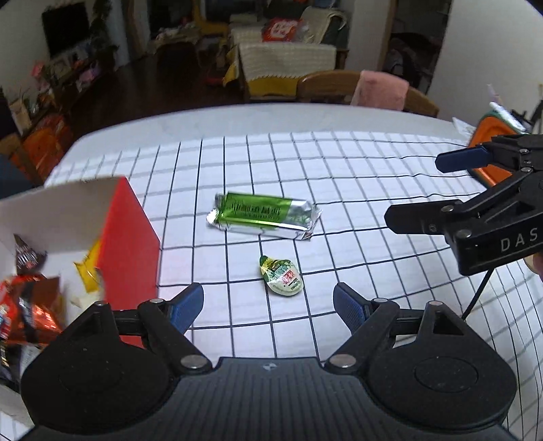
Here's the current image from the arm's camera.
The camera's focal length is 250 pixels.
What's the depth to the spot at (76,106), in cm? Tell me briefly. From the viewpoint of this photo, the spot at (76,106) is 222.8 centimetres away.
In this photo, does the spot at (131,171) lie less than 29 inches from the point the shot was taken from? Yep
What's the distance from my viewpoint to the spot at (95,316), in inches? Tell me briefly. Along the camera's viewing axis, the spot at (95,316) is 3.0 inches out.
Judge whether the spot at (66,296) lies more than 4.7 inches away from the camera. Yep
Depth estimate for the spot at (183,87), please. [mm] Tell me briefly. From the viewpoint of this photo, the spot at (183,87) is 2236 millimetres away.
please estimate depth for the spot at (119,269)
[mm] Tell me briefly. The distance from the camera to the spot at (119,269) is 169 millimetres.
